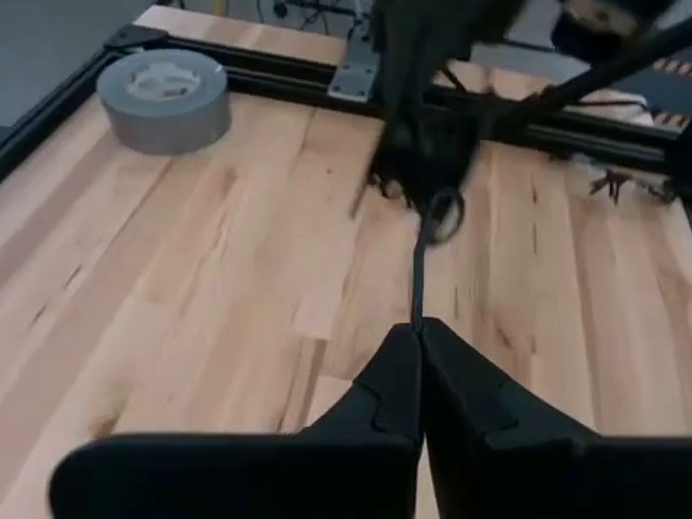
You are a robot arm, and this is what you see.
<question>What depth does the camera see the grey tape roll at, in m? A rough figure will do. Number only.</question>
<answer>0.51</answer>
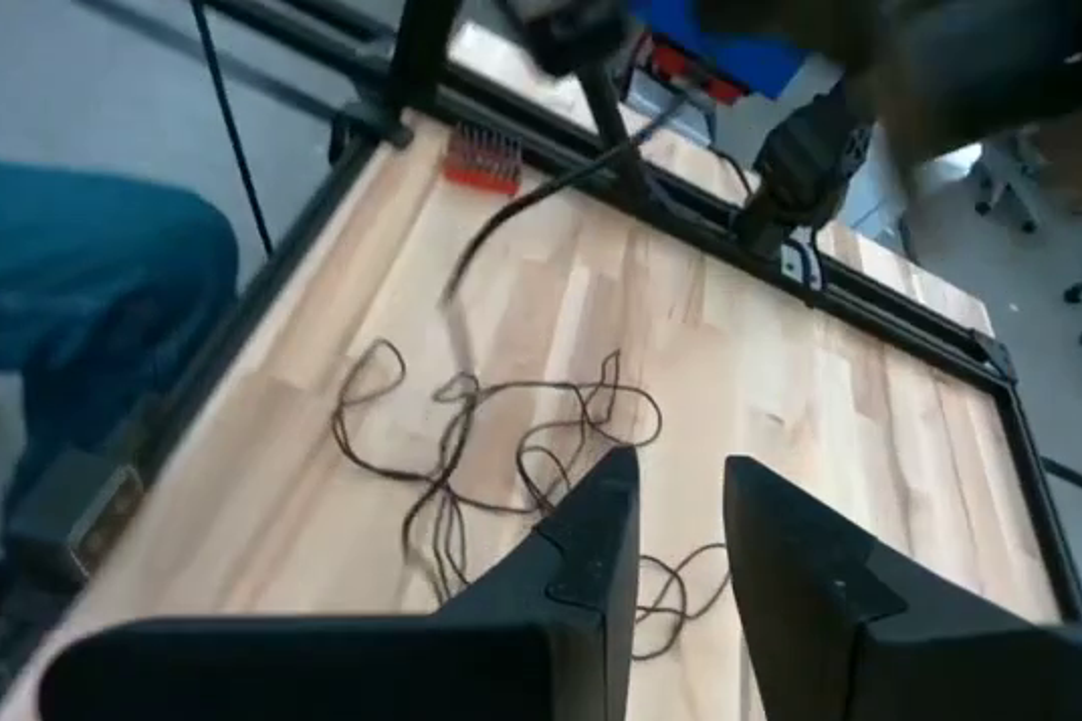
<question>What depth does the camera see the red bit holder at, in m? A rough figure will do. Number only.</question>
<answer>0.57</answer>
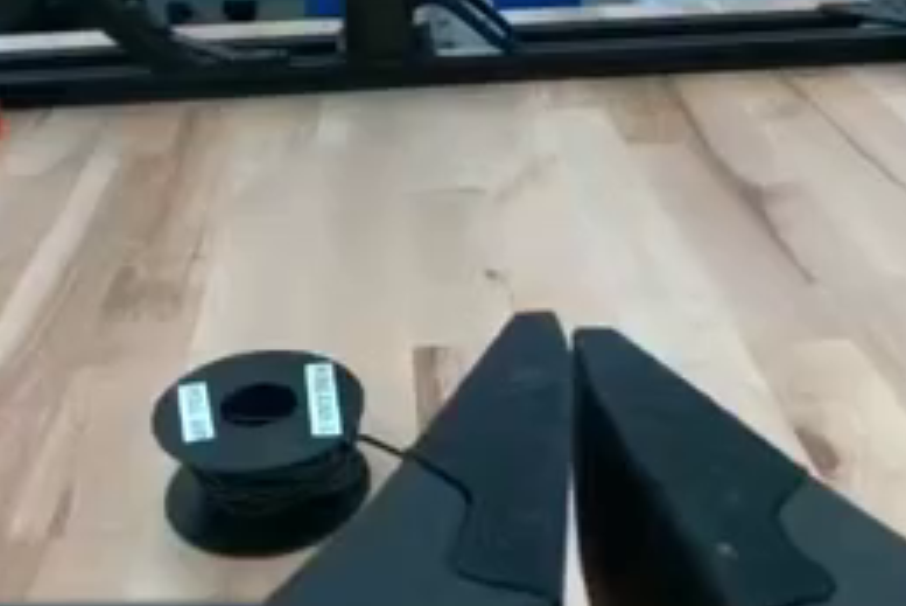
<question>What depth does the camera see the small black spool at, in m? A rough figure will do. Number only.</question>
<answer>0.34</answer>
